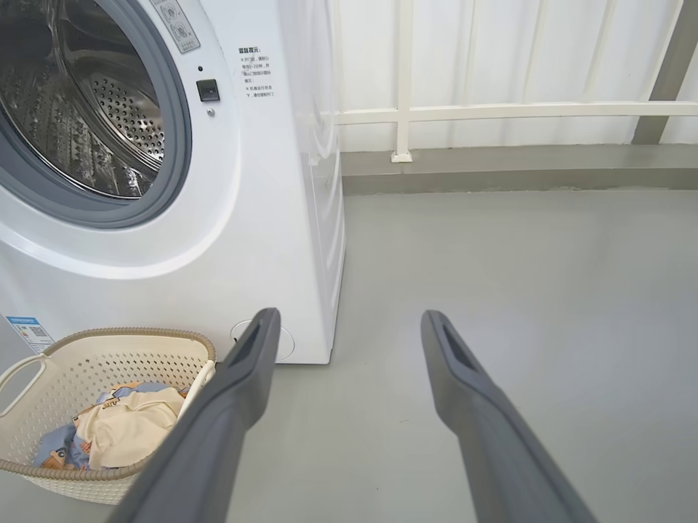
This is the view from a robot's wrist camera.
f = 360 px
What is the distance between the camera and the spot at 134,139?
About 23.3 inches.
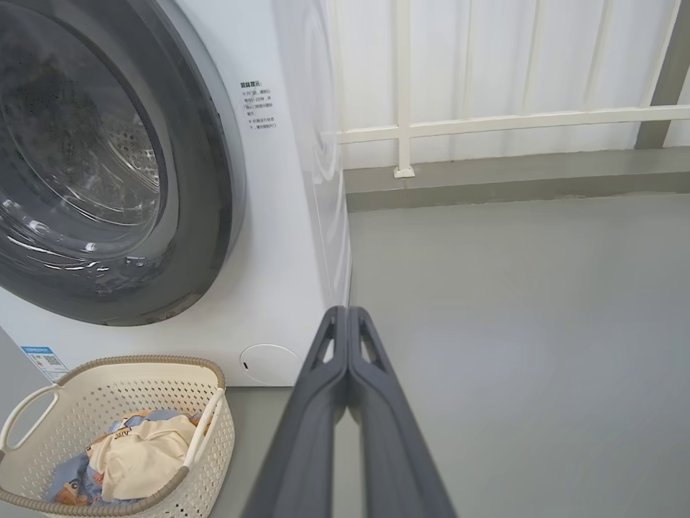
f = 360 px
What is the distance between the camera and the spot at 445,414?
About 21.4 inches.
